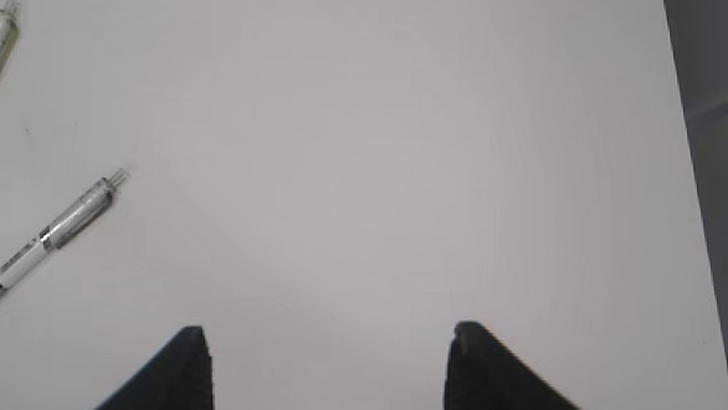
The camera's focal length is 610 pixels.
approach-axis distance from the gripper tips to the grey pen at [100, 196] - 24.6 centimeters
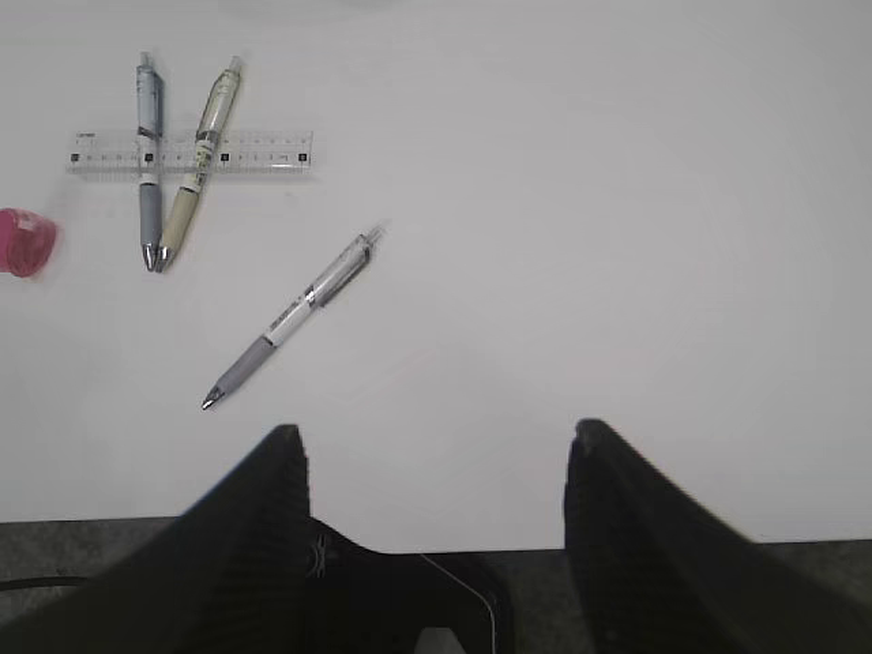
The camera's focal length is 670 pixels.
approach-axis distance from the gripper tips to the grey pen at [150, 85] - 36.1 centimeters
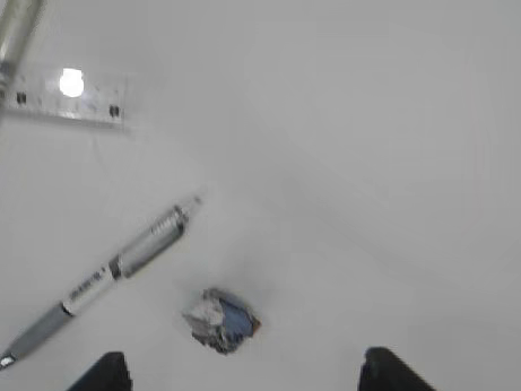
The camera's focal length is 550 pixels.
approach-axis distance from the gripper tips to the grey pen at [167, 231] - 18.0 centimeters
